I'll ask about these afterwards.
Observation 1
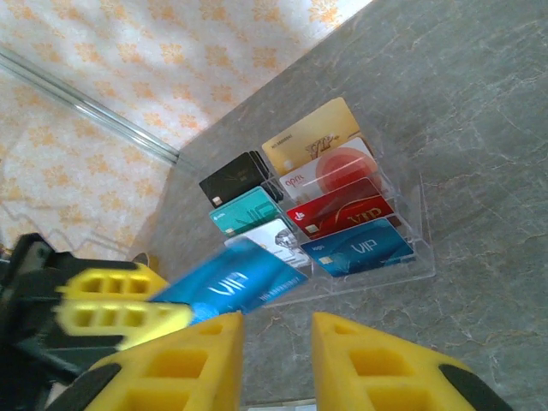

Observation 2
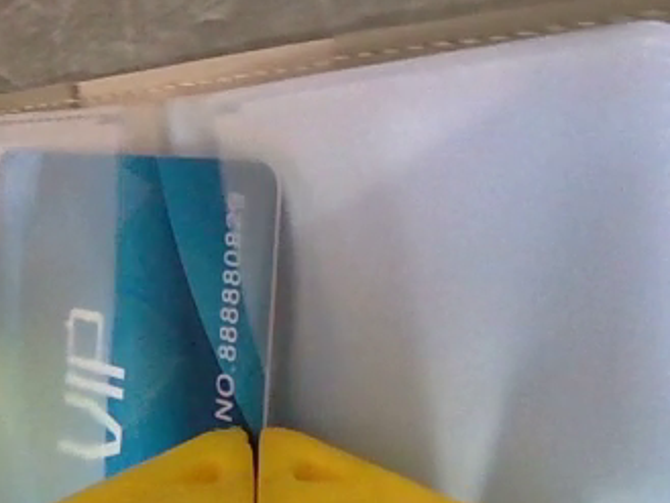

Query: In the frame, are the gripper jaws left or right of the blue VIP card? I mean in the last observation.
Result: right
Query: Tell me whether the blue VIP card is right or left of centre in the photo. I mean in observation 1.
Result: right
